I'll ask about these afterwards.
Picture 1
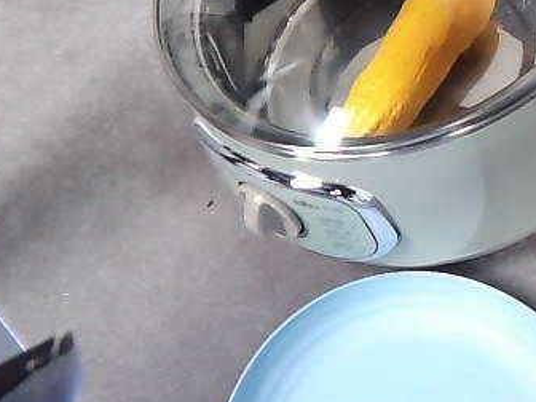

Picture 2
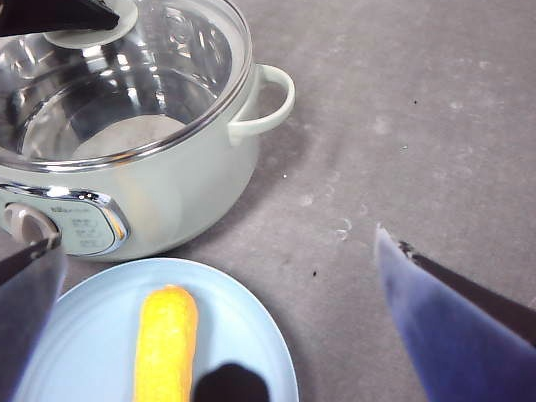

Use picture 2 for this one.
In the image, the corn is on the left.
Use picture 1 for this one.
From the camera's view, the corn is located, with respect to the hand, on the right.
